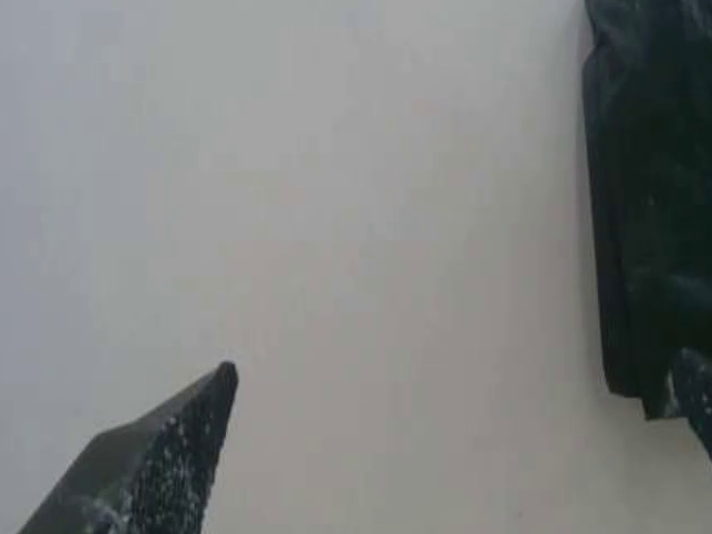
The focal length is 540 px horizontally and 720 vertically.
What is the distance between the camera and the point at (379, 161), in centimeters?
48.8 cm
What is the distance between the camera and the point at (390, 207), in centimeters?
49.0 cm
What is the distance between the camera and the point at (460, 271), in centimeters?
48.4 cm
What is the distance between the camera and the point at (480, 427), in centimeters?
49.4 cm
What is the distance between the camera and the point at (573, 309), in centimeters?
47.1 cm
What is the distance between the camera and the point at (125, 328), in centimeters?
54.6 cm
